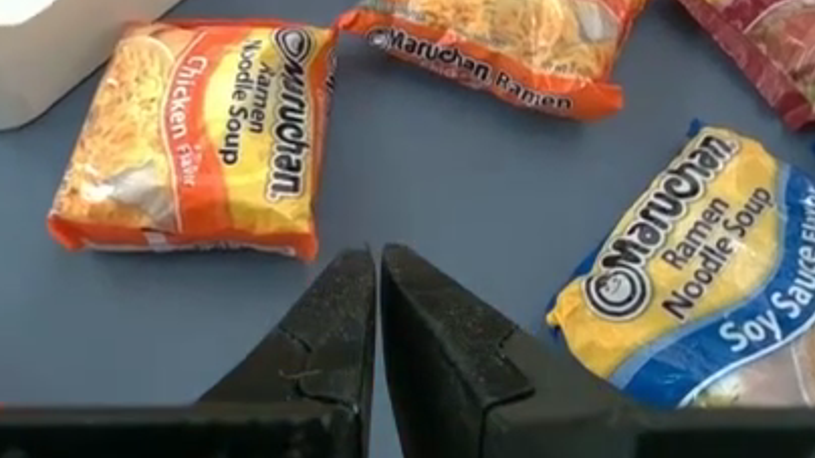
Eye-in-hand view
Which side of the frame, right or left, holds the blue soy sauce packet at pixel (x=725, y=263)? Right
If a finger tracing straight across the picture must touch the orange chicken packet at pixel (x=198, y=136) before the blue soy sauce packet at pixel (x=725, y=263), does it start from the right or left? Left
